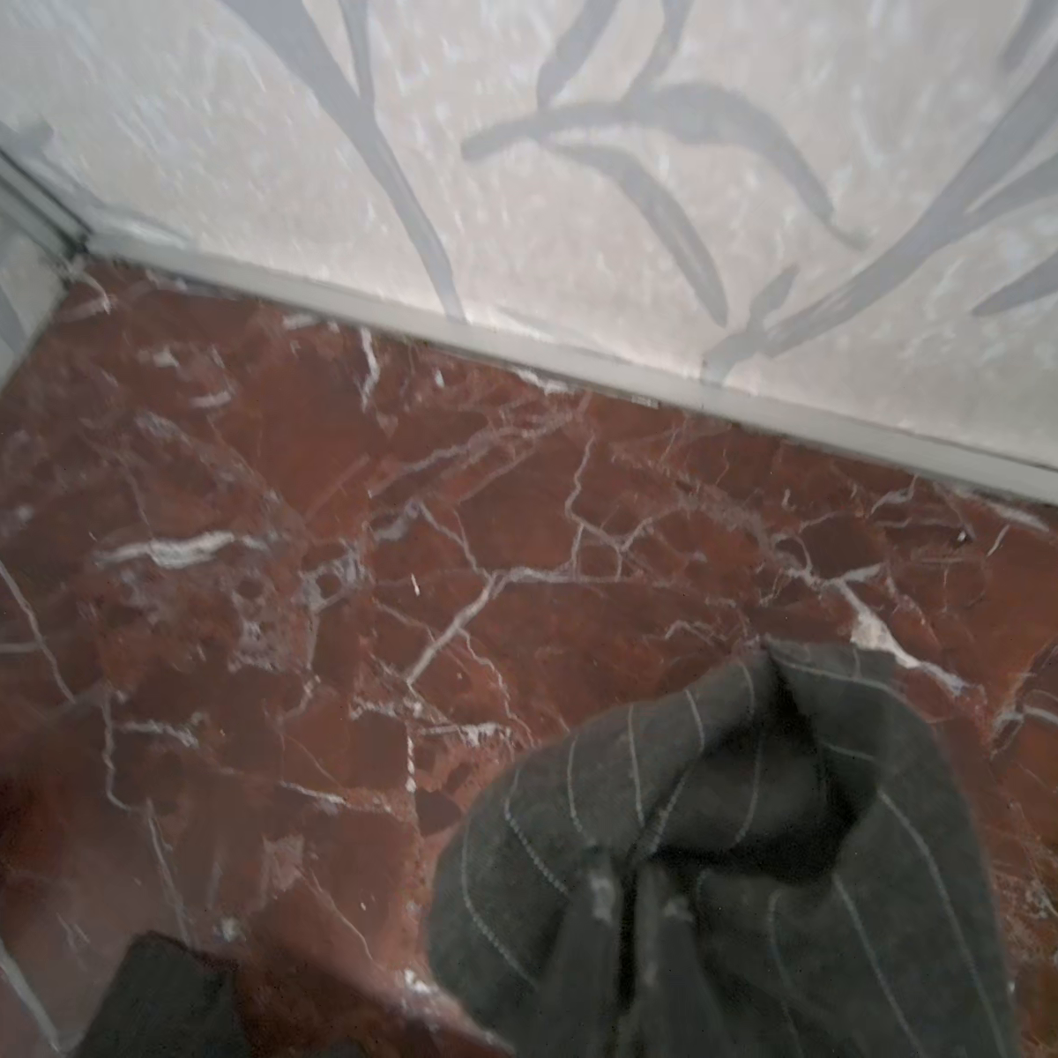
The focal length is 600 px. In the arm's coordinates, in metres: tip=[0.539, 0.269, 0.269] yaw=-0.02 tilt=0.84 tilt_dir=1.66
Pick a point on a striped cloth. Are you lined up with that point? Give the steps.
Striped cloth: at (713, 879)
Going straight down, the gripper lands at: (611, 873)
Offset right in the image ≈ 0.016 m
Offset up in the image ≈ 0.000 m
Image right, in the arm's axes = (cos(yaw), sin(yaw)) = (cos(-0.02), sin(-0.02)) = (1.000, -0.020)
Image up, in the arm's axes = (-sin(yaw), cos(yaw)) = (0.020, 1.000)
Move = offset right × image right + offset up × image up = 0.016 × (1.000, -0.020) + 0.000 × (0.020, 1.000) = (0.016, 0.000) m
New position = tip + move = (0.539, 0.269) + (0.016, 0.000) = (0.555, 0.269) m
Distance to move = √(0.016² + 0.000²) = 0.016 m
Lined up (within 0.02 m)? 0.016 < 0.02, so yes
